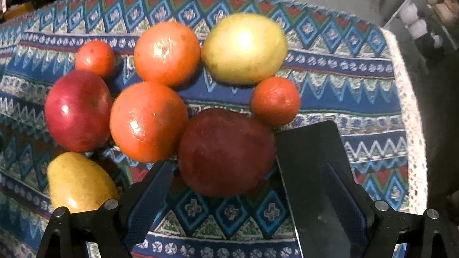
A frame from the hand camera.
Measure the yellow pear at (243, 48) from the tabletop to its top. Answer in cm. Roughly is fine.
6 cm.
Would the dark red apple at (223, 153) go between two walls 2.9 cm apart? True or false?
False.
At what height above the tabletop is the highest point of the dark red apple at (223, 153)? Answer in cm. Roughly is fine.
6 cm.
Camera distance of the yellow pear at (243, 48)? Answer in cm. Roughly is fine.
16 cm.
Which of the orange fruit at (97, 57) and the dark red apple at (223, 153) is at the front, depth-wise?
The dark red apple.
